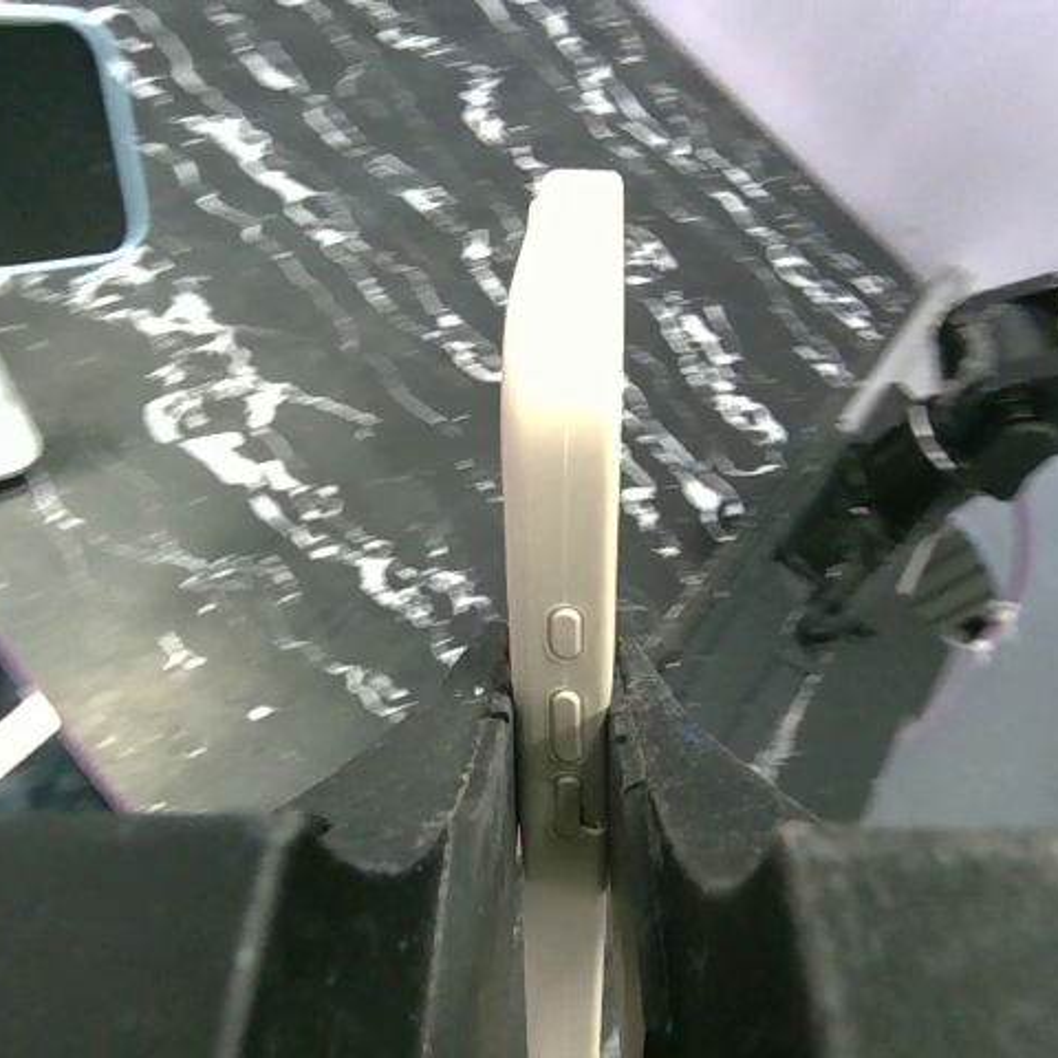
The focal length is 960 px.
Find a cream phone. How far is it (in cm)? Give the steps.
Position in the image: (565, 314)
Edge pixels: (510, 613), (613, 613)
Size in the image = 613 - 510 = 103 px
Actual size ≈ 1.1 cm
Distance = focal length · actual size / size in the image = 960 · 1.1 / 103 = 10.3 cm
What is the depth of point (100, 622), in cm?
32.3
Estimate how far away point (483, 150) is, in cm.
54.3
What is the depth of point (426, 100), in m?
0.54
